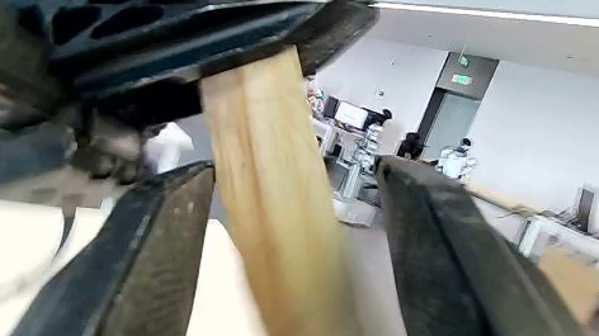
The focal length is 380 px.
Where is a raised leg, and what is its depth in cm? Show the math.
Location: (270, 133)
Edge pixels: (240, 254), (339, 224)
Size in the image = sqrt((339 - 240)^2 + (254 - 224)^2) = 103 px
Actual size: about 2.5 cm
Distance = focal length * actual size / size in the image = 380 * 2.5 / 103 = 9.2 cm
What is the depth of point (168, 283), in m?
0.071
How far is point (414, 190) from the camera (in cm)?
7.4
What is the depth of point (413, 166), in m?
0.083
